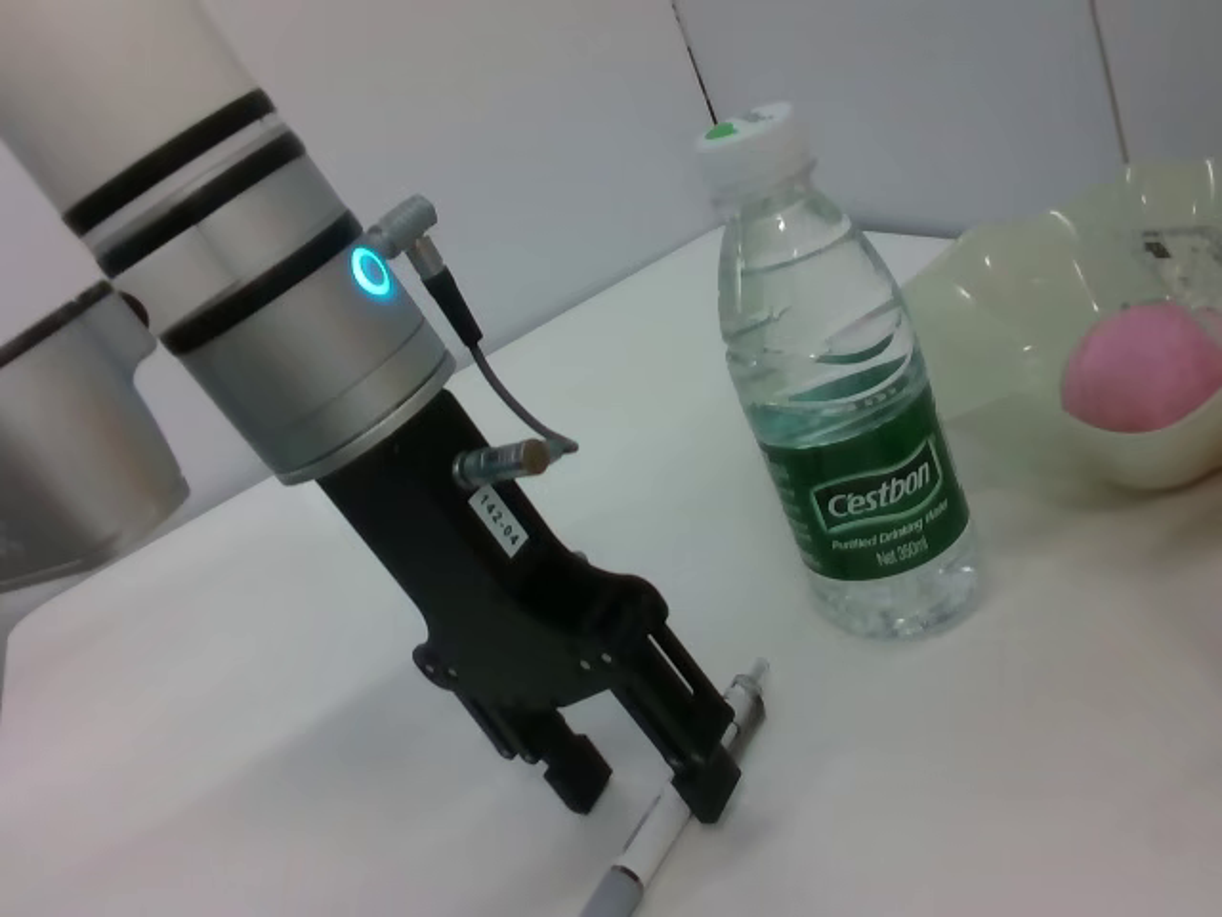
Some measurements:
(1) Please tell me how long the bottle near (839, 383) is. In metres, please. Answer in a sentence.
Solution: The actual length of the bottle near (839, 383) is close to 0.177 metres.
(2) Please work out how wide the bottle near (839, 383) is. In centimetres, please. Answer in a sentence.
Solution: For the bottle near (839, 383), the width is 5.7 centimetres.
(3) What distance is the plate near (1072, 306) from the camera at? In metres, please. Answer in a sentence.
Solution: The plate near (1072, 306) is at a depth of 0.517 metres.
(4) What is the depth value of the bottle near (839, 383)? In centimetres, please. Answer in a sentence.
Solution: In this image, the depth of the bottle near (839, 383) is roughly 34.8 centimetres.
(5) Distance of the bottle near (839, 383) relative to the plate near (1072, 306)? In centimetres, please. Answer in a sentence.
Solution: The direct distance between the plate near (1072, 306) and the bottle near (839, 383) works out to 22.0 centimetres.
